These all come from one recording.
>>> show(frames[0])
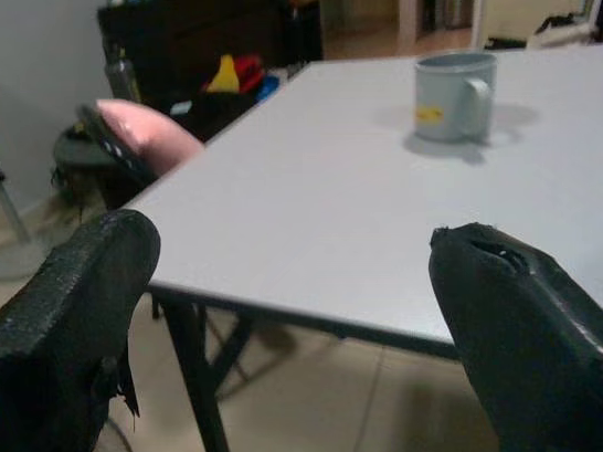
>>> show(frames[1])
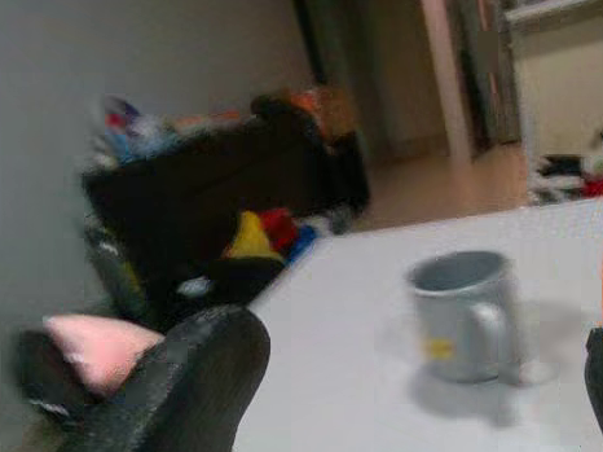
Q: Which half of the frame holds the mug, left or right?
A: Right
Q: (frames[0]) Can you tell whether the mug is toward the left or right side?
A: Right
